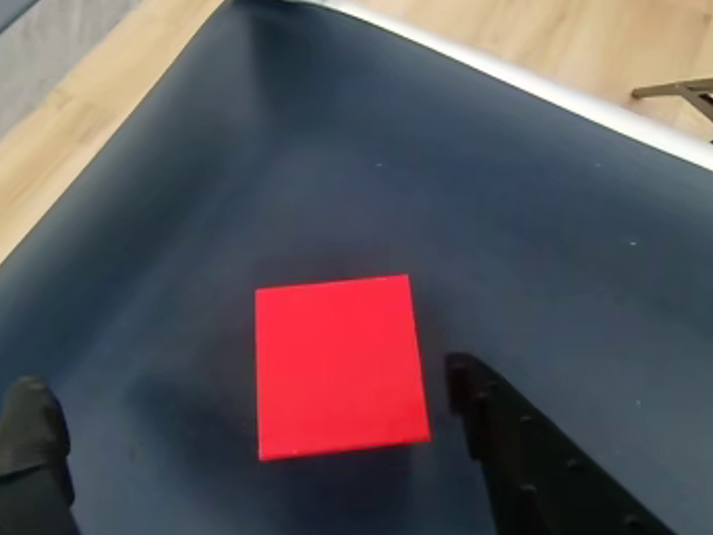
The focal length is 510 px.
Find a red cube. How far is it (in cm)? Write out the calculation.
Pixel: (340, 365)
Edge pixels: (327, 283), (344, 450)
Size in the image = √((344 − 327)² + (450 − 283)²) = 168 px
Actual size ≈ 2.9 cm
Depth = focal length × actual size ÷ size in the image = 510 × 2.9 ÷ 168 = 8.8 cm
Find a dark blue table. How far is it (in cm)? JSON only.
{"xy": [643, 251], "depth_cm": 12.7}
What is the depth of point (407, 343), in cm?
9.3
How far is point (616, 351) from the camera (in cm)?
11.8
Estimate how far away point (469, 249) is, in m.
0.13
